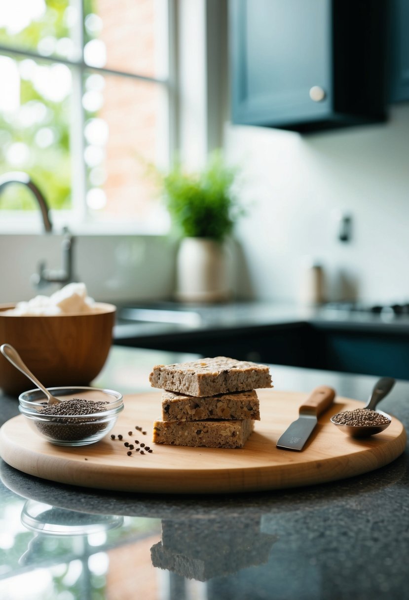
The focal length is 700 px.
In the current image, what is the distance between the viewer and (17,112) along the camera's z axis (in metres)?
3.12

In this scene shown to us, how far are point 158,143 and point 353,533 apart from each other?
11.1 feet

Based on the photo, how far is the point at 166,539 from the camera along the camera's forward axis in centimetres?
61

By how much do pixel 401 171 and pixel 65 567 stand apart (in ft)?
9.23

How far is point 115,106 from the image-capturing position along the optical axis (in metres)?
3.62

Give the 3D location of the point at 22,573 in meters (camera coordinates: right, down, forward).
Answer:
(-0.14, 0.21, 0.54)

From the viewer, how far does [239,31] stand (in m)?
3.14

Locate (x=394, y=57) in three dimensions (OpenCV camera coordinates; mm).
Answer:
(742, -943, 2738)

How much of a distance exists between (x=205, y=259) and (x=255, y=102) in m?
0.80

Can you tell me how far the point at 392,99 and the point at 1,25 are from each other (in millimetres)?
1761

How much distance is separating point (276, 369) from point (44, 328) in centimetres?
58

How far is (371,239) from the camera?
3203 millimetres

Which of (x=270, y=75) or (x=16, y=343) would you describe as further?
(x=270, y=75)

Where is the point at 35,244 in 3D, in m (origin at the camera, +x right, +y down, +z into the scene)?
(-0.73, -0.24, 3.02)

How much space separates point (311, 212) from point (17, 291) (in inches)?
56.9

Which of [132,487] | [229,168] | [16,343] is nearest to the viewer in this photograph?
[132,487]

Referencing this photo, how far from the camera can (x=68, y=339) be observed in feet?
3.95

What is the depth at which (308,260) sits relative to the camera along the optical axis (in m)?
3.39

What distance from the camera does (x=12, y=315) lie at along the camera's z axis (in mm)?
1188

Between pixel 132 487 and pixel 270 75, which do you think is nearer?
pixel 132 487

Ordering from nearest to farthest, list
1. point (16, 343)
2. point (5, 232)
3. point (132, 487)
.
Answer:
point (132, 487) < point (16, 343) < point (5, 232)

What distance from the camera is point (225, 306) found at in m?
3.34

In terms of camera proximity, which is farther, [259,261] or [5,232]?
[259,261]
